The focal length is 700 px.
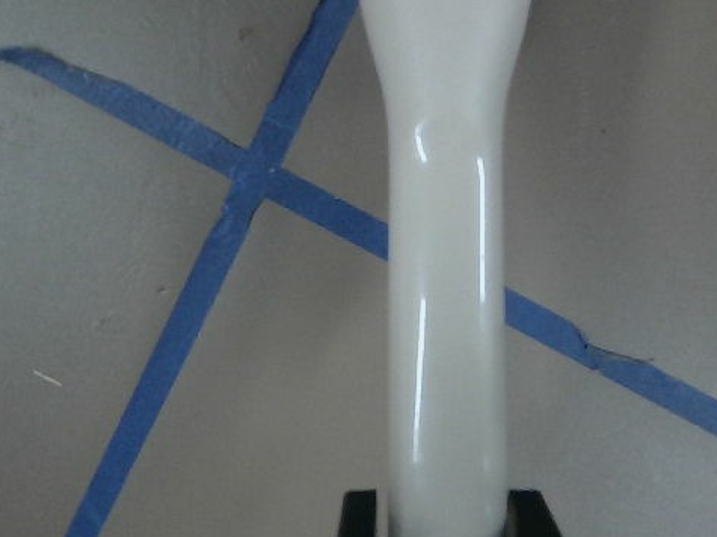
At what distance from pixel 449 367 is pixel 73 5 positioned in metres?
0.143

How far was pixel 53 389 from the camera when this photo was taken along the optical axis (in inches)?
8.84

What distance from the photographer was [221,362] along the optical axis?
216mm

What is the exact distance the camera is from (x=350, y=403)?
8.48 inches

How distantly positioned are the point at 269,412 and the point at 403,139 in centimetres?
11.2

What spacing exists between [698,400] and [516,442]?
0.055 meters

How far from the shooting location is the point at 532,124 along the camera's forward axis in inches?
7.43

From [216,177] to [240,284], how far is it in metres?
0.032

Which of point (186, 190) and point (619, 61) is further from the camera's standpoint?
point (186, 190)

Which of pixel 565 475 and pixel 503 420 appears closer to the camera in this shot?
pixel 503 420

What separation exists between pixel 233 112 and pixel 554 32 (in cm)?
9.0

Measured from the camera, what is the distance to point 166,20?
0.192 meters

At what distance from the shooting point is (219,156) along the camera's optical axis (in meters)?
0.200

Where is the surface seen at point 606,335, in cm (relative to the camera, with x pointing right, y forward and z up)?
(7.3, 20.1, -2.0)

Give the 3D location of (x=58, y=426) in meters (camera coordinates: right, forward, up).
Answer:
(-0.096, 0.228, -0.050)

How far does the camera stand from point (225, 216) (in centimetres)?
20.4

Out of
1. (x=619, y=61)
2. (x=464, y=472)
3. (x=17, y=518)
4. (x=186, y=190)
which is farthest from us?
(x=17, y=518)

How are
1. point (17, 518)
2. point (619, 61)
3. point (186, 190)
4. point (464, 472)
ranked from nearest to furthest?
point (464, 472)
point (619, 61)
point (186, 190)
point (17, 518)

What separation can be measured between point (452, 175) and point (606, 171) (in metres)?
0.073

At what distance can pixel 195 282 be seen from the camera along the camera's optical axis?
8.29 inches

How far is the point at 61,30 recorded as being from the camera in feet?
0.642

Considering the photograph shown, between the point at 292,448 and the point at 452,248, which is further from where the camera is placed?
the point at 292,448

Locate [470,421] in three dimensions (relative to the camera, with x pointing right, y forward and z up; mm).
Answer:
(22, 136, -30)
